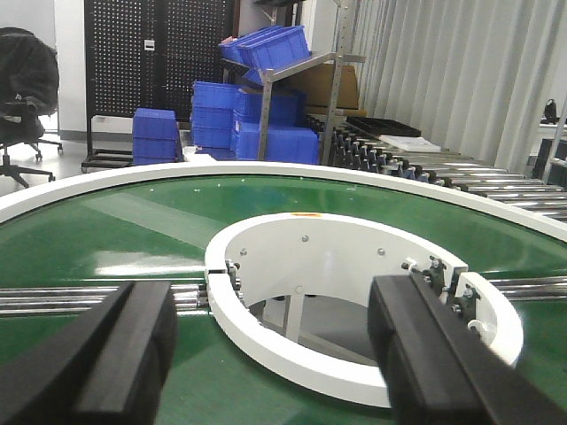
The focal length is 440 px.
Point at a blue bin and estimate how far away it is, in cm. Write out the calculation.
Position in the image: (209, 95)
Endpoints: (194, 93), (234, 97)
Apparent size = √((234 − 194)² + (97 − 93)²) = 40 px
True size ≈ 31.5 cm
Distance from the camera = focal length × true size / apparent size = 440 × 31.5 / 40 = 346.5 cm
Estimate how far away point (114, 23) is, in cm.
405.5
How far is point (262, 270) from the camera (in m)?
1.119
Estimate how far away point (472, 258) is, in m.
1.103
